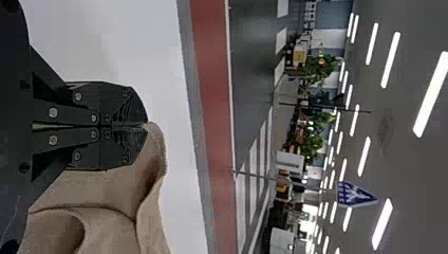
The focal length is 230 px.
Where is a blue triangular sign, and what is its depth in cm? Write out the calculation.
Pixel: (355, 198)
Endpoints: (337, 194), (372, 194)
Apparent size = 372 - 337 = 35 px
Physical size ≈ 46.0 cm
Depth = focal length * physical size / apparent size = 230 * 46.0 / 35 = 302.3 cm
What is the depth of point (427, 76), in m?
3.478
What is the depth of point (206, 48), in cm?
236.8
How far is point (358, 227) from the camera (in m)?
5.711
